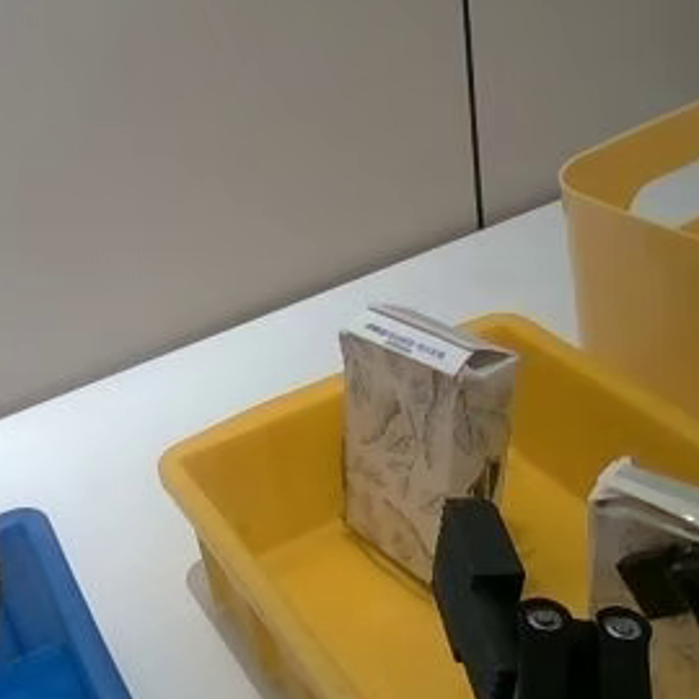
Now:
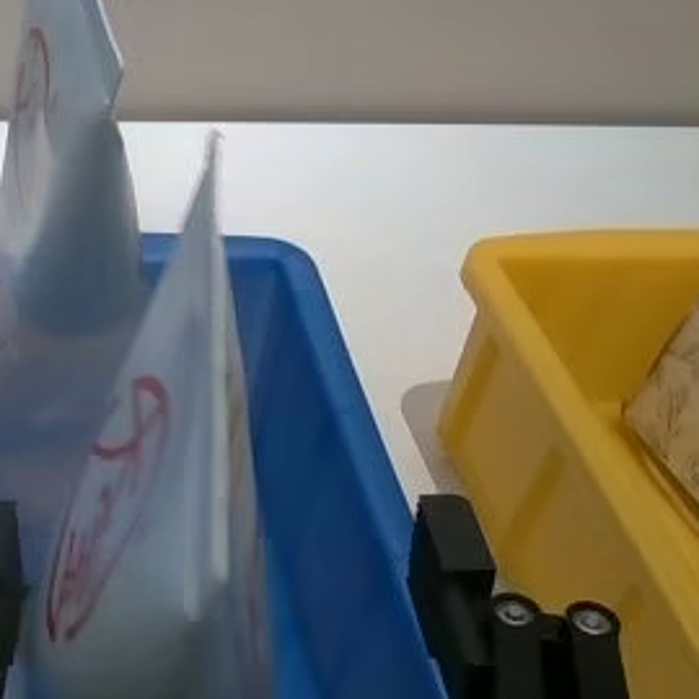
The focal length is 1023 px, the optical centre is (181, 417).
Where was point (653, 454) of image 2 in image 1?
[373, 544]
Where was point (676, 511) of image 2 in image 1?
[404, 581]
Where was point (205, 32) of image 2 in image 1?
out of view
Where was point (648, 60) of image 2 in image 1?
[330, 233]
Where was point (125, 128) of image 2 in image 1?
out of view
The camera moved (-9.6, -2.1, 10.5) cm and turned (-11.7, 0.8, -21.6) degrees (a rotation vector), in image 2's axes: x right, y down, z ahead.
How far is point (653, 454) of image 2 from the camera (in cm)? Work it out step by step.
Match in image 1: (373, 544)
Lens distortion: small
With the camera's turn undone = (373, 544) rotated by (11.7, -0.8, 21.6) degrees = (336, 397)
Parallax in x = 336 − 653 = -317 px
Pixels from centre = 336 − 181 = 155 px
Depth = (focal length × move right − pixels from centre × move ahead) ÷ parallax = (1023 × (-9.6) − 155 × 10.5) ÷ (-317) = (-9820.8 − 1627.5) ÷ (-317) = -11448.3 ÷ (-317) = 36.1 cm
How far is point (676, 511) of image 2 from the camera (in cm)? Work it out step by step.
Match in image 1: (404, 581)
Lens distortion: small
With the camera's turn undone = (404, 581) rotated by (11.7, -0.8, 21.6) degrees = (349, 442)
Parallax in x = 349 − 676 = -327 px
Pixels from centre = 349 − 181 = 168 px
Depth = (focal length × move right − pixels from centre × move ahead) ÷ parallax = (1023 × (-9.6) − 168 × 10.5) ÷ (-327) = (-9820.8 − 1764) ÷ (-327) = -11584.8 ÷ (-327) = 35.4 cm
